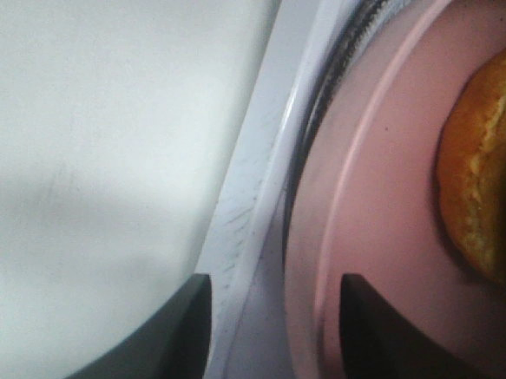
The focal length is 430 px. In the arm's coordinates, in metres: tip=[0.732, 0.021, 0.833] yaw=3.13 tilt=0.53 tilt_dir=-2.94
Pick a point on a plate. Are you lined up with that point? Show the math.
Plate: at (382, 218)
Where the gripper would land: (278, 304)
Error right in the picture ≈ 0.060 m
Error up in the picture ≈ 0.010 m
Picture right, in the arm's axes = (cos(yaw), sin(yaw)) = (cos(3.13), sin(3.13)) = (-1.000, 0.012)
Picture up, in the arm's axes = (-sin(yaw), cos(yaw)) = (-0.012, -1.000)
Move = error right × picture right + error up × picture up = 0.060 × (-1.000, 0.012) + 0.010 × (-0.012, -1.000) = (-0.060, -0.009) m
New position = tip + move = (0.732, 0.021) + (-0.060, -0.009) = (0.672, 0.012) m
Length of the move = √((-0.060)² + (-0.009)²) = 0.061 m
Lined up (within 0.02 m)? 0.061 ≥ 0.02, so no
